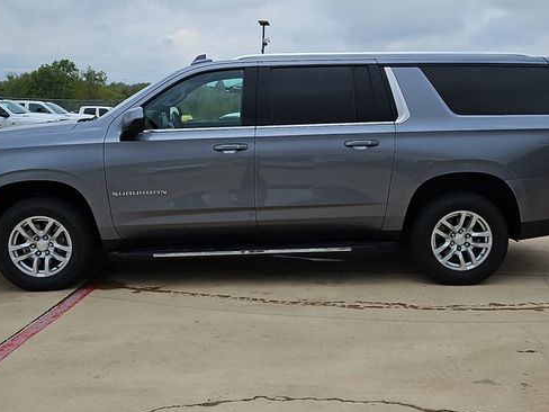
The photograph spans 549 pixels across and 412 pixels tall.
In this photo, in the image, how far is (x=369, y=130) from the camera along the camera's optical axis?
5314mm

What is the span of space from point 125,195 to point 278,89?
1.57 metres

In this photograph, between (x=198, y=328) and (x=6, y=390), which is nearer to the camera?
(x=6, y=390)

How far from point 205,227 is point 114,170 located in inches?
34.9

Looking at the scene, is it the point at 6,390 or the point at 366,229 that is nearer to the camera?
the point at 6,390

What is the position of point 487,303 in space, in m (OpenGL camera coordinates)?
(1.70, -0.78, -5.09)

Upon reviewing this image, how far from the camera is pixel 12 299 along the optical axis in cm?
526

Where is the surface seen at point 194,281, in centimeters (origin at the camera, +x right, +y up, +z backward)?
(-72, -68, -569)

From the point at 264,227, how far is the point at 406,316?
139 cm

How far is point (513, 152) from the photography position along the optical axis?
17.5 feet

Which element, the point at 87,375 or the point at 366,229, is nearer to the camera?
the point at 87,375

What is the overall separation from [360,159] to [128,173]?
192 cm

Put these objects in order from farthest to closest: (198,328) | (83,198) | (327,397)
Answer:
(83,198)
(198,328)
(327,397)

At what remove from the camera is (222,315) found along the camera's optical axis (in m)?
4.79

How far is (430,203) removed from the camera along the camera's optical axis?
17.9ft

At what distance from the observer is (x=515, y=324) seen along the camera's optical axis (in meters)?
4.61

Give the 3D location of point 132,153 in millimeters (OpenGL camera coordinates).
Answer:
(-1175, 433, -5219)

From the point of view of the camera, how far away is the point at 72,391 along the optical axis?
11.8 feet

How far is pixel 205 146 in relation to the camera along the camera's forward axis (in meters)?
5.24

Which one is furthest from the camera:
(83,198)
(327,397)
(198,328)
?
(83,198)

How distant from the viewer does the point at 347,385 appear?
3639 millimetres

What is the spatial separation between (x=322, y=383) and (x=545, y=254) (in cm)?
410

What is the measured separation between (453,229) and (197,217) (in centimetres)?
219
